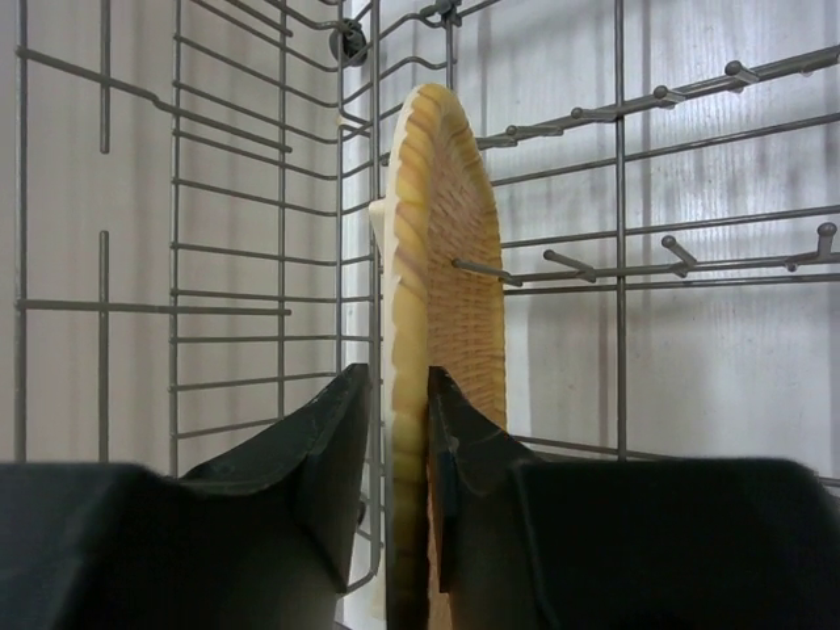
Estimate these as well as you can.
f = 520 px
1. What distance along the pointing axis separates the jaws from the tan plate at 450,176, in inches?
roughly 3.1 inches
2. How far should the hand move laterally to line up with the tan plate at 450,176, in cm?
right 1.6 centimeters
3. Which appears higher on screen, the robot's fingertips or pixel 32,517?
the robot's fingertips
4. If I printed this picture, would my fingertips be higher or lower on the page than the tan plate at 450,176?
lower
